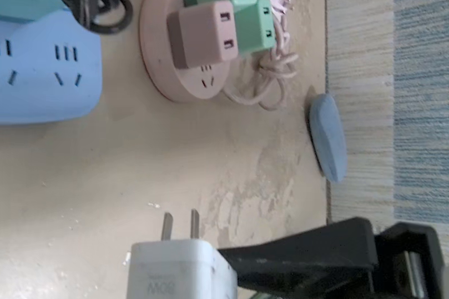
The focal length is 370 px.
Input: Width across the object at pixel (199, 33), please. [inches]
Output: about 2.2 inches
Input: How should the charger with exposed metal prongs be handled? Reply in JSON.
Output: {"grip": "hold by the plastic body", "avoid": "touching or bending the metal prongs"}
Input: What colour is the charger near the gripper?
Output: White
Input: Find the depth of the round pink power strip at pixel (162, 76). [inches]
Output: about 12.5 inches
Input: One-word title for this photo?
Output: Charging
